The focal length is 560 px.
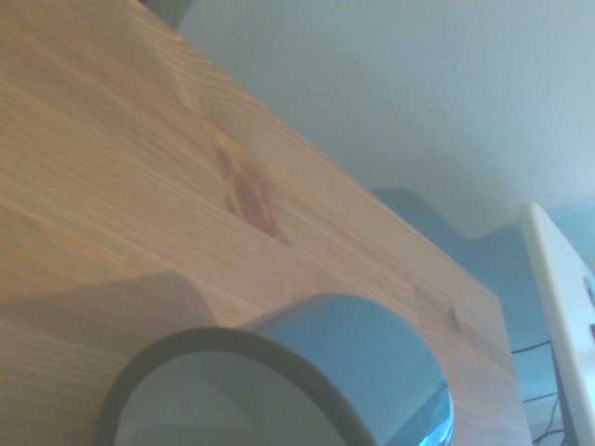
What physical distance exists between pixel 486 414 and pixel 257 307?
0.228 meters

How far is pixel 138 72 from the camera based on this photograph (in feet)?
0.796

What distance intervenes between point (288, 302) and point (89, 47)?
0.137 m

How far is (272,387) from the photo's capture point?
14.3 centimetres

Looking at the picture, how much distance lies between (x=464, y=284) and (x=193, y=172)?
11.42 inches

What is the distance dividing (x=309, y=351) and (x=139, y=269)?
0.082m

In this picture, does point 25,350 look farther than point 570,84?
No

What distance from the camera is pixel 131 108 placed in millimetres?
231

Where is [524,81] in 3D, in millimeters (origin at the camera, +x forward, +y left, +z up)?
(666, -266, 166)

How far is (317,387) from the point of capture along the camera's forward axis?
0.138 metres

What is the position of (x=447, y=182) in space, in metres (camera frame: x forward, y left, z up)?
(0.809, -0.215, 0.058)

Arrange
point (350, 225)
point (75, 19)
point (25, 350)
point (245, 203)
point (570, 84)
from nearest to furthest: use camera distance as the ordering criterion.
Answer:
point (25, 350) → point (75, 19) → point (245, 203) → point (350, 225) → point (570, 84)

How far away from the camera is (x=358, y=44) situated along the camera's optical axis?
628 mm

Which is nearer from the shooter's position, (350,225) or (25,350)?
(25,350)

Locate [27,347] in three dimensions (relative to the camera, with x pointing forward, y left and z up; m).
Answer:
(0.160, 0.076, -0.035)

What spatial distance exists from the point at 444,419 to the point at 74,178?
0.144m

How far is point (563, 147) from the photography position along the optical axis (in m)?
0.752

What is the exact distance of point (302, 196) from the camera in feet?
1.018

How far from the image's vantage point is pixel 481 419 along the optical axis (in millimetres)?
379

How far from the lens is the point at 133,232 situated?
0.676 feet

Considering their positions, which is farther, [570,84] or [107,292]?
[570,84]

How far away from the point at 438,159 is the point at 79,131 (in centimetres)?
63.0

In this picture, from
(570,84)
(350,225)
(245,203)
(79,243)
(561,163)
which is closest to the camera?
(79,243)
